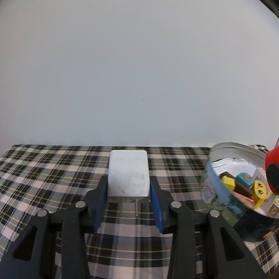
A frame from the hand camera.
The estimated depth of the pale wall at pixel (132, 86) from the camera is 33cm.
Of the point at (209, 127) and the point at (49, 218), the one with the larger depth is the point at (209, 127).
Measured in 3D, the distance from the pale wall at pixel (132, 86) to the point at (105, 158) is 20cm.
The estimated distance from the point at (98, 79) to the point at (209, 127) is 36cm.
